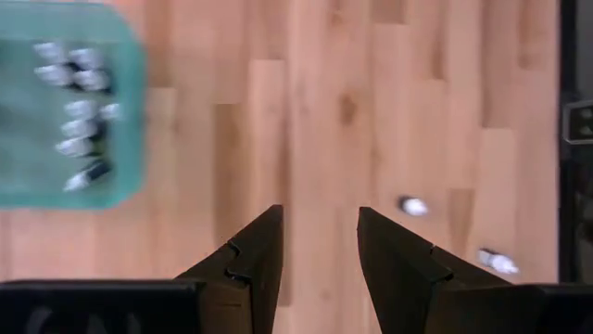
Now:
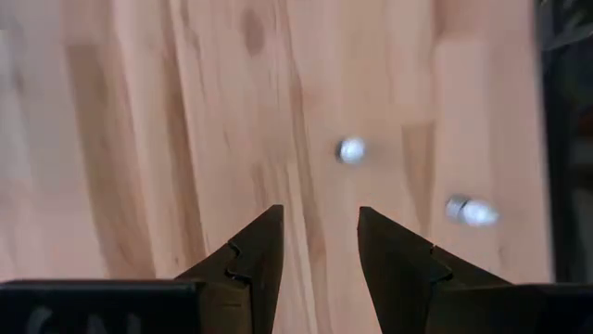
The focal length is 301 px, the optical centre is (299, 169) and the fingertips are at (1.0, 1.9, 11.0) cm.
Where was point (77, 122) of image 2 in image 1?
[212, 159]
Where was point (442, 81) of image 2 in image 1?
[484, 158]
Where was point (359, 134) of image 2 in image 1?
[417, 192]
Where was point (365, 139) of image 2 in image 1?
[420, 196]
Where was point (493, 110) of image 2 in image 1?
[521, 185]
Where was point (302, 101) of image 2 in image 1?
[377, 163]
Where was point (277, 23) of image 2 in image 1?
[366, 104]
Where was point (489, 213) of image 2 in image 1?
[514, 266]
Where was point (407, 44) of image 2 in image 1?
[460, 128]
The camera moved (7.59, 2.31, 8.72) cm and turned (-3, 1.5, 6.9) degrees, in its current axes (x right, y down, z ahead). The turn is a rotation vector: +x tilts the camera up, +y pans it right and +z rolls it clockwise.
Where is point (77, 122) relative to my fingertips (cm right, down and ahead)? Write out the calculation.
In image 1: (212, 159)
Lens distortion: small
Without the rotation = (212, 159) rotated by (3, -1.5, -6.9) degrees = (202, 154)
Parallax in x = 202 - 77 = 125 px
Pixels from centre = 202 - 299 = -97 px
Depth = (focal length · move right - pixels from centre · move ahead) / parallax = (301 · 7.59 - (-97) · 8.72) / 125 = (2284.59 - (-845.84)) / 125 = 3130.43 / 125 = 25.0 cm
Right of the camera ≈ -18.7 cm
Down from the camera ≈ -4.0 cm
Offset = (right, down, depth) - fingertips = (-18.7, -4.0, 25.0) - (1.0, 1.9, 11.0) = (-19.7, -5.9, 14.0) cm
Between the fingers? no
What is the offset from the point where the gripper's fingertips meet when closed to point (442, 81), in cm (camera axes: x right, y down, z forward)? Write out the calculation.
In image 1: (484, 158)
Lens distortion: small
Without the rotation = (484, 158) rotated by (3, -1.5, -6.9) degrees = (471, 121)
Parallax in y = 121 - 81 = 40 px
Pixels from centre = 121 - 169 = -48 px
Depth = (focal length · move down - pixels from centre · move ahead) / parallax = (301 · 2.31 - (-48) · 8.72) / 40 = (695.31 - (-418.56)) / 40 = 1113.87 / 40 = 27.8 cm
Right of the camera ≈ 13.4 cm
Down from the camera ≈ -8.3 cm
Offset = (right, down, depth) - fingertips = (13.4, -8.3, 27.8) - (1.0, 1.9, 11.0) = (12.4, -10.2, 16.8) cm
Between the fingers? no
